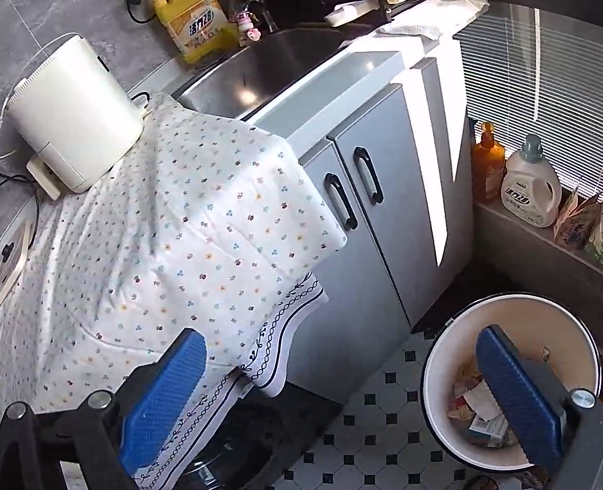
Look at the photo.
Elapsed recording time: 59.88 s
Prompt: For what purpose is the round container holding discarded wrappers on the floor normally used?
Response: Collecting rubbish.

Prompt: Relative to the point at 137,122, how far back does the point at 422,300 sit? Give it in meters. Round it.
Response: Roughly 0.36 metres.

Prompt: When you look at this picture and think about how far things are from the camera, which would you say is nearer, the white round bin at 557,317 or the sink at 262,66?
Response: The white round bin.

Prompt: What distance is the point at 330,440 from the camera at? Give it in meters. Round it.
Response: Roughly 1.02 metres.

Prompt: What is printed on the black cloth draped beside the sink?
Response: The cloth is white, with a small multicoloured print.

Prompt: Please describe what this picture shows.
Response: The picture shows a tilted view of a domestic room with a sink above grey cabinets, a patterned cloth covering an appliance, bottles on a ledge by a window blind, and a round bin on a tiled floor, with two blue-padded gripper fingers in the foreground.

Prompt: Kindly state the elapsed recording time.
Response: 59.88 s

